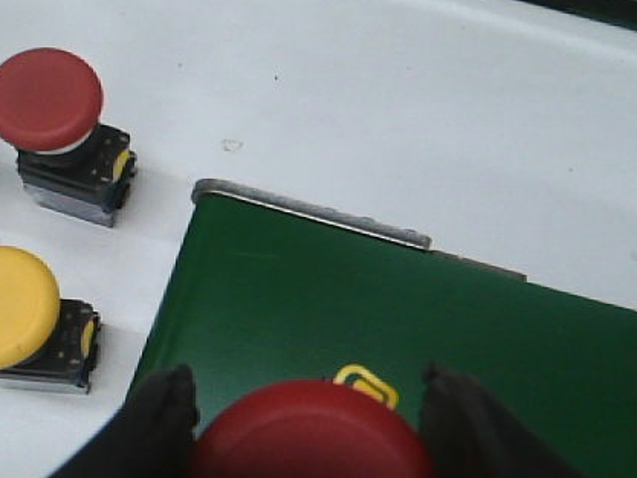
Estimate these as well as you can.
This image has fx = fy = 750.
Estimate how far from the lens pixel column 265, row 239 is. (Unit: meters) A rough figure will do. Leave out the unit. 0.24
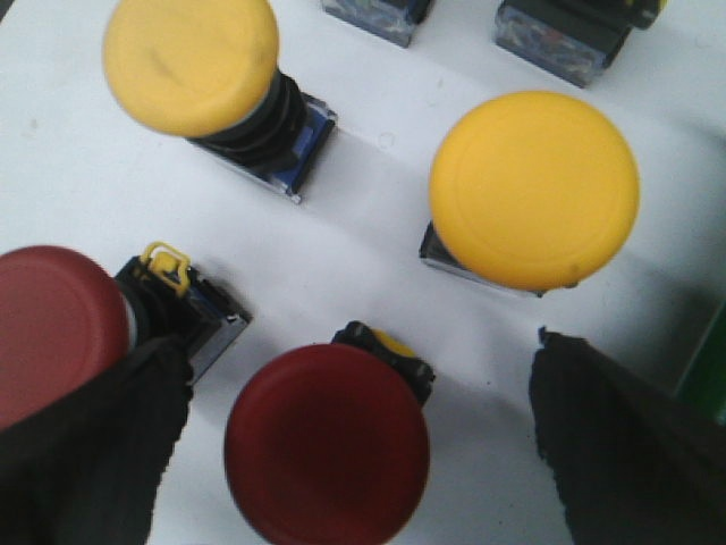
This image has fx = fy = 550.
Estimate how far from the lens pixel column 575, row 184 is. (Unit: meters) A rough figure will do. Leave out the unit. 0.10
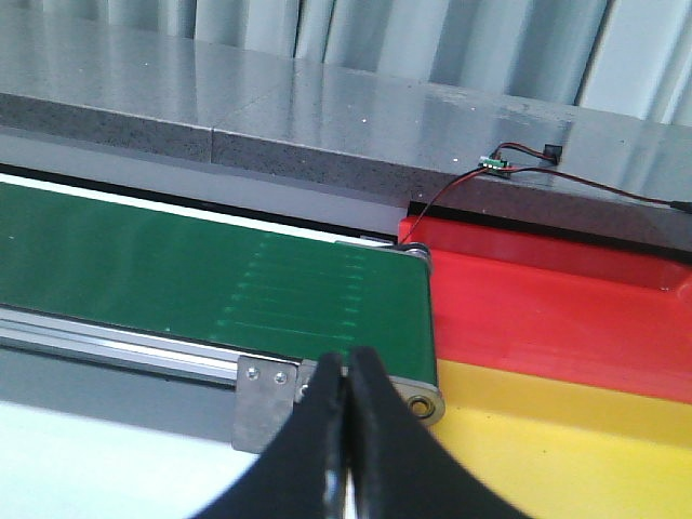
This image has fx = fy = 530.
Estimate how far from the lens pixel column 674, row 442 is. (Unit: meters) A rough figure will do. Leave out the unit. 0.37
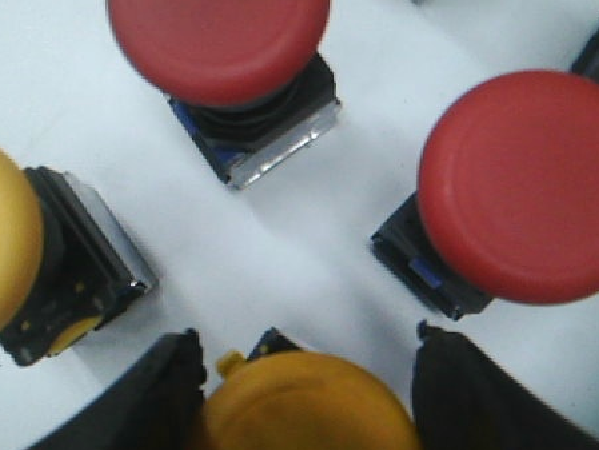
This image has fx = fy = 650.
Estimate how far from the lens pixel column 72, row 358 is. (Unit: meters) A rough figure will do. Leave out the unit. 0.18
